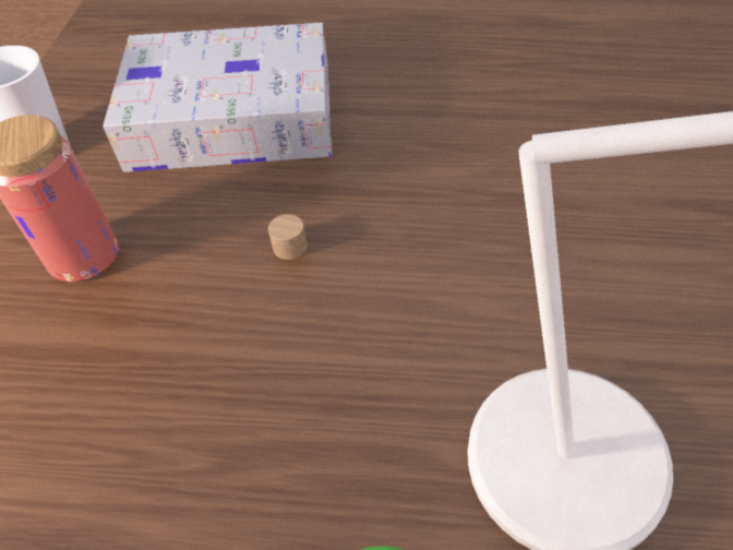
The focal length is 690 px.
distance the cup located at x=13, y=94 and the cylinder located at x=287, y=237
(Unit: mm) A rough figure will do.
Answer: About 293 mm.
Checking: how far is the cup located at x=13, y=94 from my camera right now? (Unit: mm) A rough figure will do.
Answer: About 658 mm.
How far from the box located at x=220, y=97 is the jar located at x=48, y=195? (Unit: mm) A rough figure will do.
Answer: About 210 mm.
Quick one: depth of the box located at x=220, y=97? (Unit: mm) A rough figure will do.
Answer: About 696 mm.
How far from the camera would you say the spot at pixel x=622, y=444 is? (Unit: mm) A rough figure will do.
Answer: About 482 mm.
